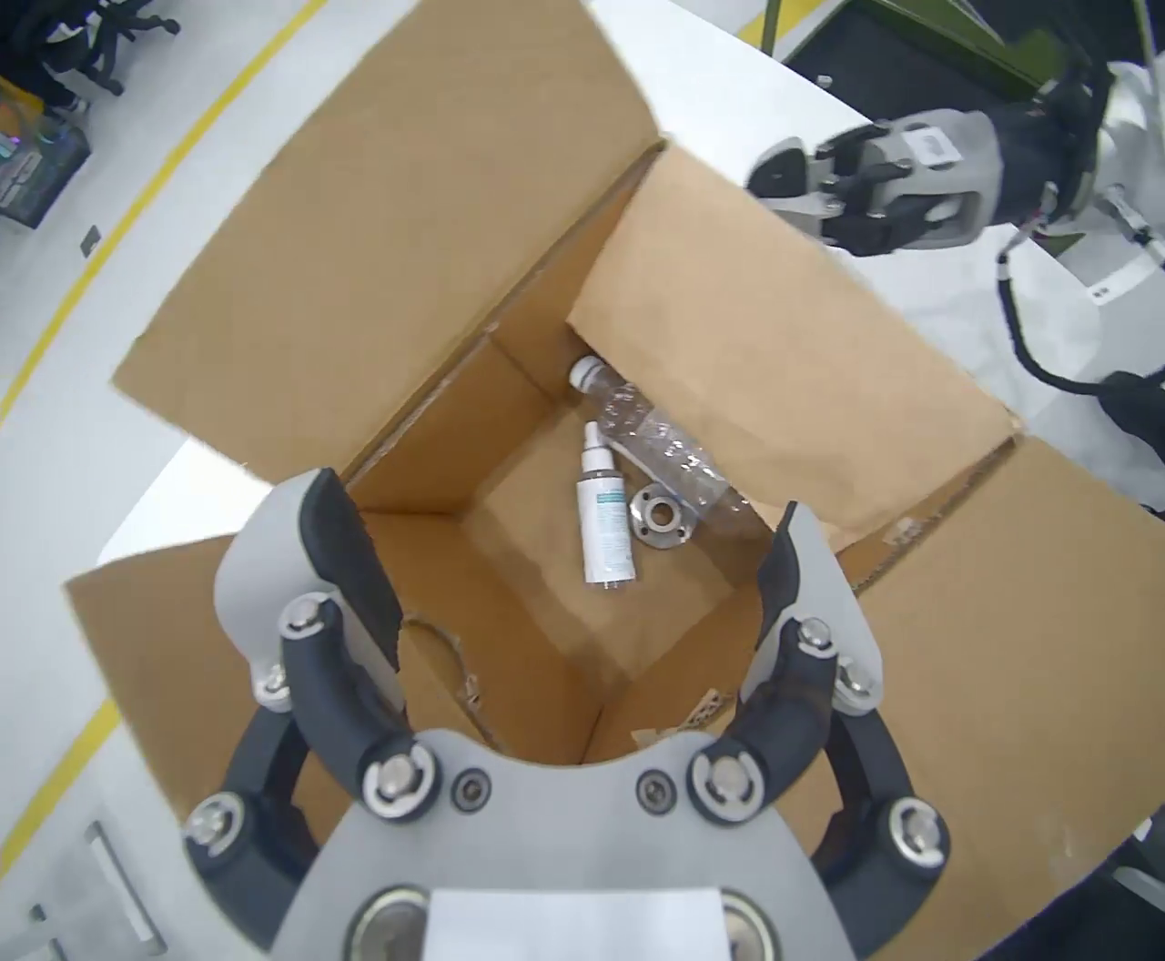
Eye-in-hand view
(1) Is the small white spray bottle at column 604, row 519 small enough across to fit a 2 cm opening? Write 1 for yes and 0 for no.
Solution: 0
